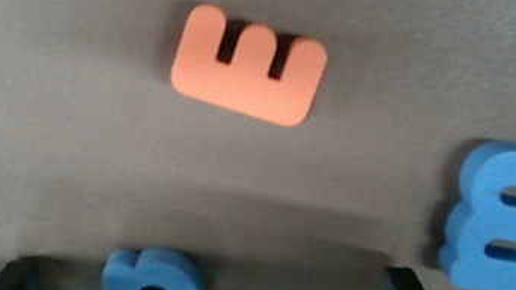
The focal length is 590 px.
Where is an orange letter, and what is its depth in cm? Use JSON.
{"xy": [241, 86], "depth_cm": 13.0}
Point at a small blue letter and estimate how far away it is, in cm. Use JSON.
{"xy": [151, 286], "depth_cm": 14.6}
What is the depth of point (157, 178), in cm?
14.2
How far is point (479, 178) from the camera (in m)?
0.136
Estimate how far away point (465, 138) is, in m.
0.141
